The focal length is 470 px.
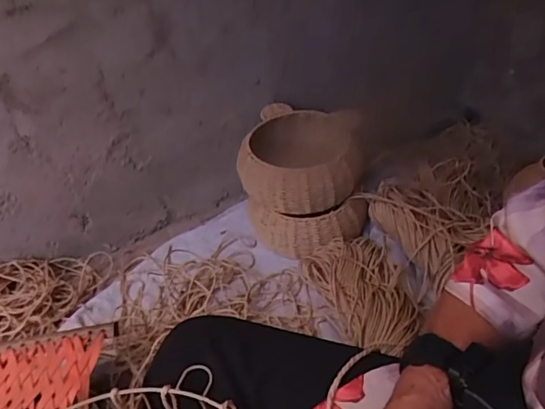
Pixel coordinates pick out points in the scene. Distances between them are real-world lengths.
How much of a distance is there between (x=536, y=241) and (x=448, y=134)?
1362mm

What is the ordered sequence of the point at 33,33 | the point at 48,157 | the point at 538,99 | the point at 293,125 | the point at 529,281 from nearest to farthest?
the point at 529,281 < the point at 33,33 < the point at 48,157 < the point at 293,125 < the point at 538,99

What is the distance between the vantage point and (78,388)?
795 mm

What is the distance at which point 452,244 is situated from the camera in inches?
40.82

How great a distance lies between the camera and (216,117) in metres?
1.311

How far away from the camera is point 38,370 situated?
84.0 cm

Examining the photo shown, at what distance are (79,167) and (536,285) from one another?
1087mm

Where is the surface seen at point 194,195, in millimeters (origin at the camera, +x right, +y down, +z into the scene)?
(-238, -26, 1441)

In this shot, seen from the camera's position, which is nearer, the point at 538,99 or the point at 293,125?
the point at 293,125

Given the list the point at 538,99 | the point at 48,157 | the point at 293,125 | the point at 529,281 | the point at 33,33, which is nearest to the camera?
the point at 529,281

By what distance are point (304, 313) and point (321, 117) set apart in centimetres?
56.7

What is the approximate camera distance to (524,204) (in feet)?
1.213

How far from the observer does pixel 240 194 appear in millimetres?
1545

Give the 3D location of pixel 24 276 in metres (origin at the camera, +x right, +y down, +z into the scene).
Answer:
(-0.649, 0.188, 1.239)

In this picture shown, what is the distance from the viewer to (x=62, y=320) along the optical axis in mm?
1142

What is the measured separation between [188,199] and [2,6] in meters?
0.684

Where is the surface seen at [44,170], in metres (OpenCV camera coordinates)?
(-0.552, -0.082, 1.144)

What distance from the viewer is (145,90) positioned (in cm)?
116.5

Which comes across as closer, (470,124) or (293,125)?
(293,125)

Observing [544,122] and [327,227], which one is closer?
[327,227]

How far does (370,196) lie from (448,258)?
0.275m

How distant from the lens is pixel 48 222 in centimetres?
122.1

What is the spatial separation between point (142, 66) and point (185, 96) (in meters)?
0.128
